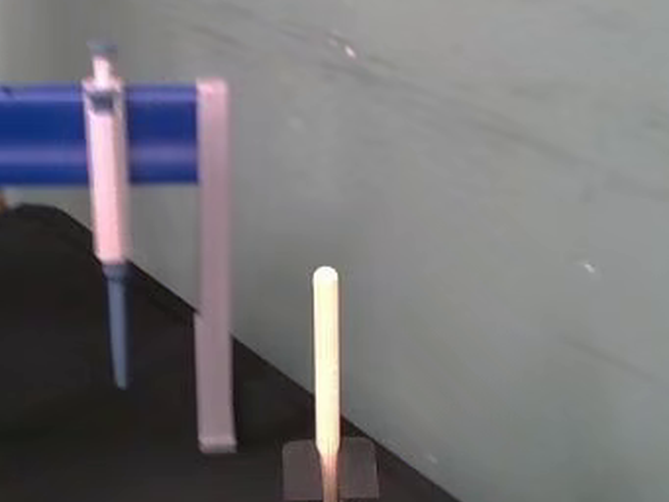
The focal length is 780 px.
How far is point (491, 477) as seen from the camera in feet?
3.15

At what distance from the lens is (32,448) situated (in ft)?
1.94

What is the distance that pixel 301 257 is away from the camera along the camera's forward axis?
1.06m

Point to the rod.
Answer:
(328, 369)

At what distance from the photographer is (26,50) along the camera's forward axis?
1.42m

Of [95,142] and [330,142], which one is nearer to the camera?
[95,142]

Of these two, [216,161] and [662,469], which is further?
[662,469]

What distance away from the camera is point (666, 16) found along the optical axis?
62.8 centimetres

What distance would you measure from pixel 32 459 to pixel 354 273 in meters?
0.50

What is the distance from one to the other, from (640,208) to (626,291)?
0.277 ft

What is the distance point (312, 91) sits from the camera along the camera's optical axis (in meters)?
0.93

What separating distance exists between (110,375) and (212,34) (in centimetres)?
53.8

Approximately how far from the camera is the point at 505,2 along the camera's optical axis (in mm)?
717

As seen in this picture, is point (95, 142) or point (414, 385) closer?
point (95, 142)

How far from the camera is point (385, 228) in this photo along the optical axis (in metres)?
0.93

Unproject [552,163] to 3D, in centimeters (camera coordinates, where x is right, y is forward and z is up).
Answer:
(20.6, 74.6, 8.4)

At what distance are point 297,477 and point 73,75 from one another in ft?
4.28

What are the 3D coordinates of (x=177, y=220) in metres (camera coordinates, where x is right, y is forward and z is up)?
(-0.256, 1.247, 0.050)
